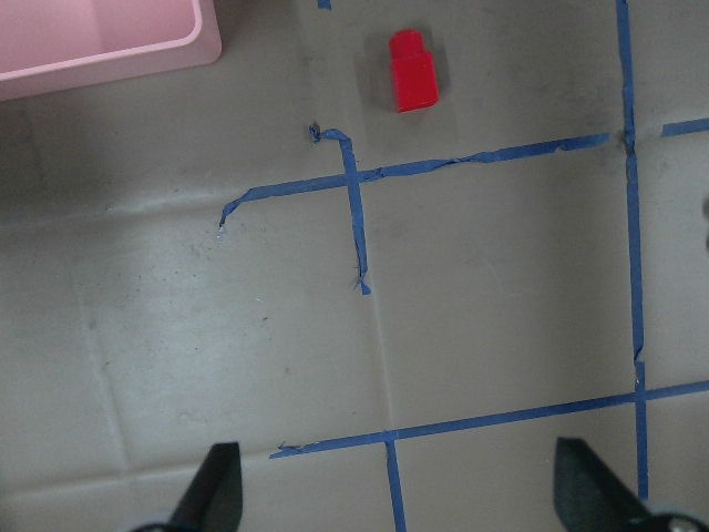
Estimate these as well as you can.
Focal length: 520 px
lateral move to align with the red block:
1.2 inches right
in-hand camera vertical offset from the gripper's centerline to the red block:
7.3 inches up
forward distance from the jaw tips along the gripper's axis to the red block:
9.9 inches
